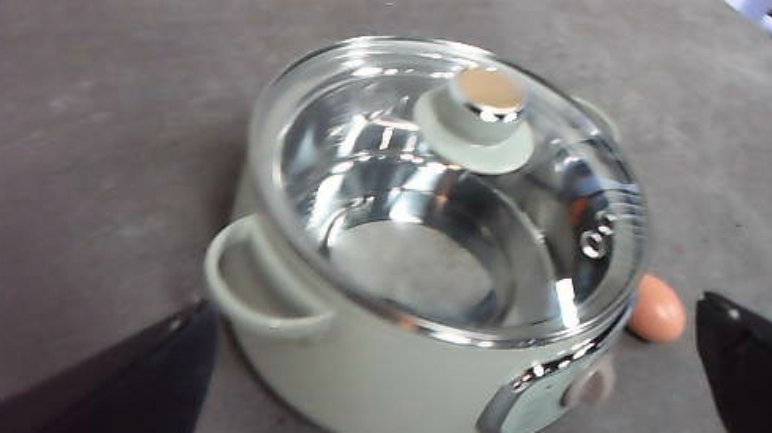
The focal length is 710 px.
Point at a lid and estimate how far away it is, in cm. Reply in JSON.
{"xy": [457, 197], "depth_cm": 53.6}
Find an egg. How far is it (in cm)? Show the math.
Location: (657, 320)
Edge pixels: (651, 340), (668, 286)
Apparent size = sqrt((668 - 651)^2 + (340 - 286)^2) = 57 px
True size ≈ 4.3 cm
Distance from the camera = focal length * true size / apparent size = 710 * 4.3 / 57 = 53.6 cm
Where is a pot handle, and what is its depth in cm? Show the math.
Location: (244, 230)
Edge pixels: (216, 236), (296, 337)
Apparent size = sqrt((296 - 216)^2 + (337 - 236)^2) = 129 px
True size ≈ 6.4 cm
Distance from the camera = focal length * true size / apparent size = 710 * 6.4 / 129 = 35.2 cm
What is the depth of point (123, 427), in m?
0.100
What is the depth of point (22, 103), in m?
0.530
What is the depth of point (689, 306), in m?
0.590
